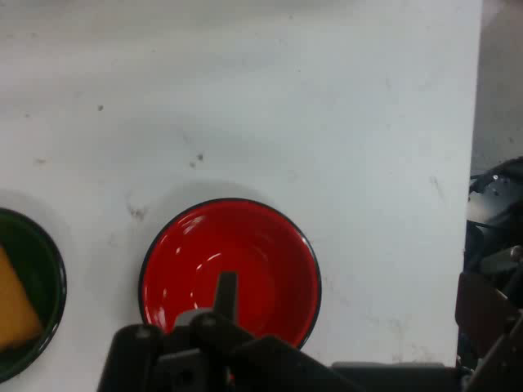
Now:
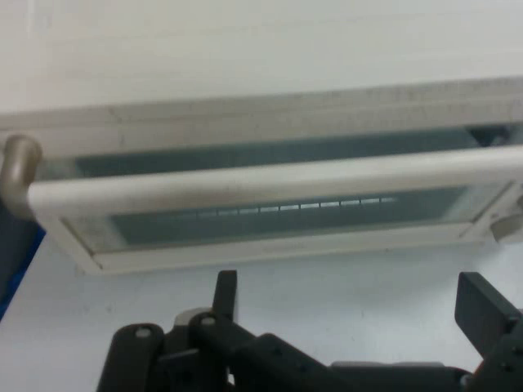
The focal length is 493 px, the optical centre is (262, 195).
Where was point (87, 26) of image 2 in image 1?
out of view
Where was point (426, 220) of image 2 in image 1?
out of view
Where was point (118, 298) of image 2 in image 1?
[40, 21]
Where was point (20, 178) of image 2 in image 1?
out of view
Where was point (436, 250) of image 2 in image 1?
out of view
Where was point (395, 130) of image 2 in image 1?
out of view
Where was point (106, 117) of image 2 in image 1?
out of view
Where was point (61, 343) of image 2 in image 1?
out of view
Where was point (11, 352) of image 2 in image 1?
out of view
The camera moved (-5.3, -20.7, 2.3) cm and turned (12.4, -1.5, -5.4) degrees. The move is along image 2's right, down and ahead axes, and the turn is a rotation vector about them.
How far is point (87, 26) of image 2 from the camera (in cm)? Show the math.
Match in image 1: out of view, so can't triangulate
Depth ≈ 32.2 cm
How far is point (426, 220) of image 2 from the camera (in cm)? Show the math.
Match in image 1: out of view, so can't triangulate
Depth ≈ 52.8 cm
